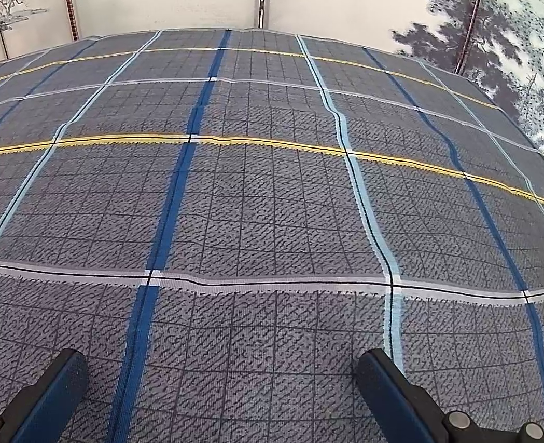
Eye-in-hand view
Input: Which is farther away in this picture, the point at column 150, row 154 or the point at column 37, row 396?
Output: point at column 150, row 154
Input: Under 40 cm from the camera, the point at column 237, row 137? (Y/N)
Output: Y.
Input: How far away from the viewer does the point at column 331, row 374 sit? Report lengths in cm.
Output: 10.7
